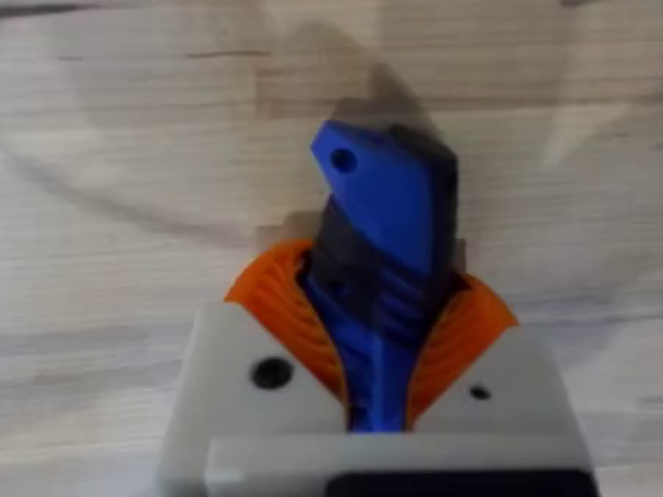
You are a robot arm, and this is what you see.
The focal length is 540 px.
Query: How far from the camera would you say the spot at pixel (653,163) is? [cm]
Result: roughly 18.3 centimetres
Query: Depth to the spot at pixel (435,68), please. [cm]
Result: roughly 16.7 centimetres
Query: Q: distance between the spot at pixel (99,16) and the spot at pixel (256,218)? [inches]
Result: roughly 3.0 inches
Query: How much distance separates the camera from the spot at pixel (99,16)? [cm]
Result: roughly 16.0 centimetres
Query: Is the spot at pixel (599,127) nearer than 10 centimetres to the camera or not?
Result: no
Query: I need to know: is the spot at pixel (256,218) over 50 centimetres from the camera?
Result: no
